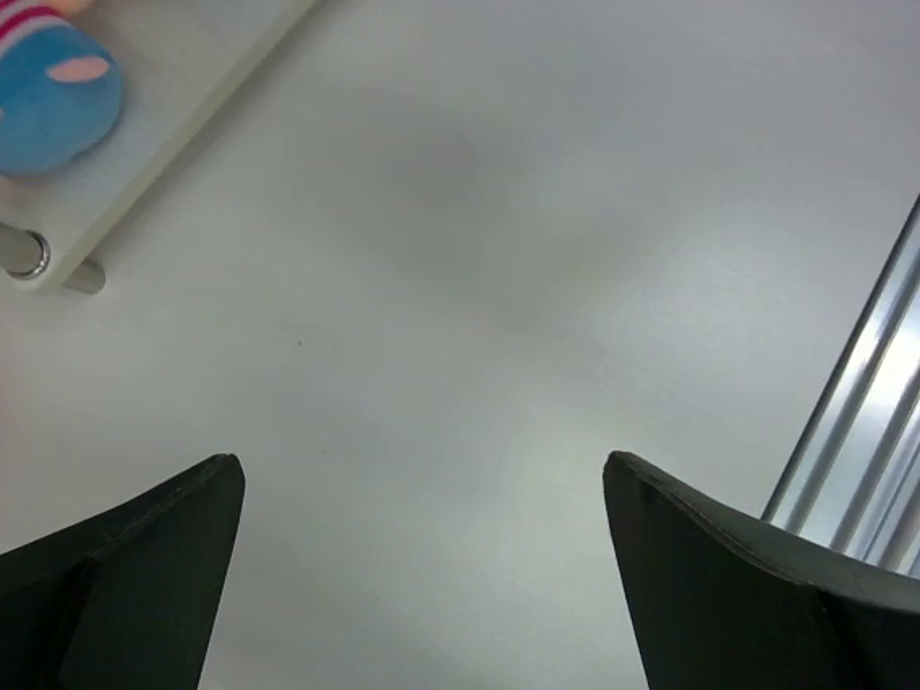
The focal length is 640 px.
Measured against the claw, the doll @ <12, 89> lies left.
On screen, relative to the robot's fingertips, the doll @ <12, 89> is higher.
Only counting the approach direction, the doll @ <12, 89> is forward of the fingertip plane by 232 mm.
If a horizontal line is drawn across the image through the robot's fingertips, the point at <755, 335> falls above it.
